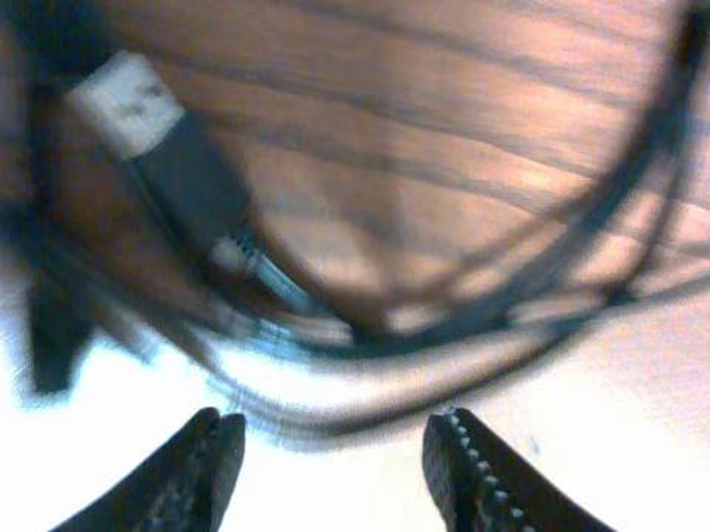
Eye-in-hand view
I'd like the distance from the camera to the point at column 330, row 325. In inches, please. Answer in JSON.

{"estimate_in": 4.7}

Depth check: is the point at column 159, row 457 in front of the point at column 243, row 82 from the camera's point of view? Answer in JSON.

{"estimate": true}

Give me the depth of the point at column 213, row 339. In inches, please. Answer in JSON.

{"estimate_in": 4.3}

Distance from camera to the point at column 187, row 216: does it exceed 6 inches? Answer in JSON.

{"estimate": false}

